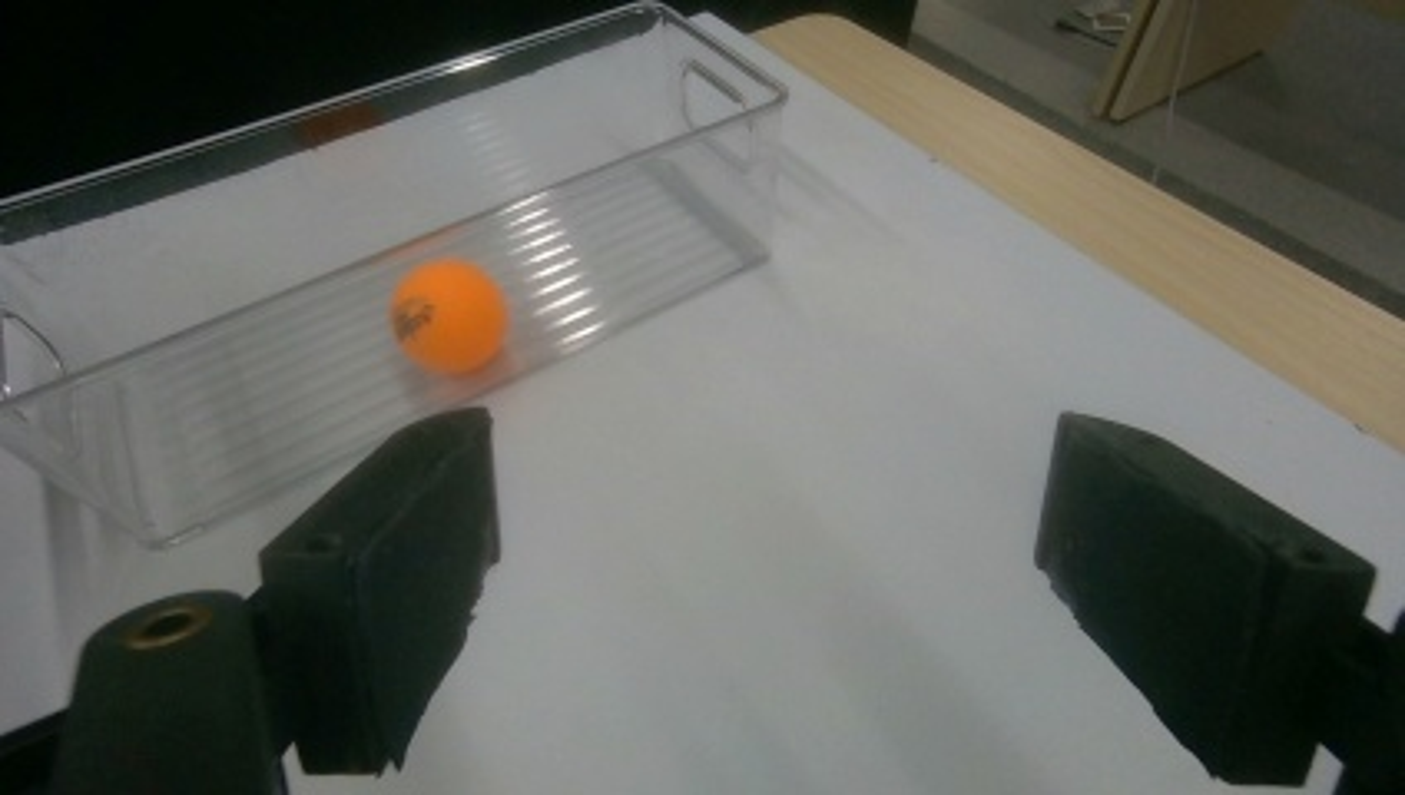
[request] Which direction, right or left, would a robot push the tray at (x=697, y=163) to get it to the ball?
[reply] left
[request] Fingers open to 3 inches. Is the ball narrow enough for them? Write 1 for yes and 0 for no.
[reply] 1
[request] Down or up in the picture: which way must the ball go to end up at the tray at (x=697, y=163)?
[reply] up
